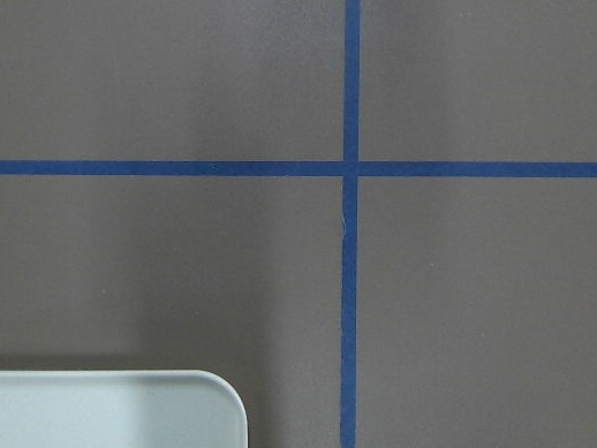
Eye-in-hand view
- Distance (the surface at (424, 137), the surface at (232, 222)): 14.2 cm
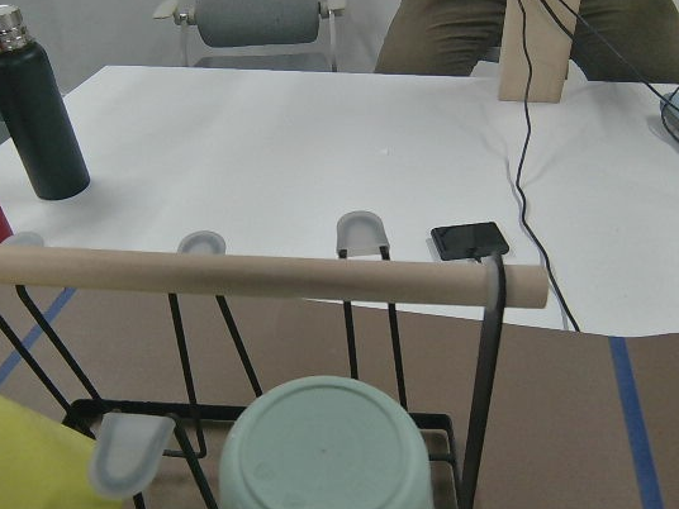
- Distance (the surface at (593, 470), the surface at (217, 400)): 22.2 cm
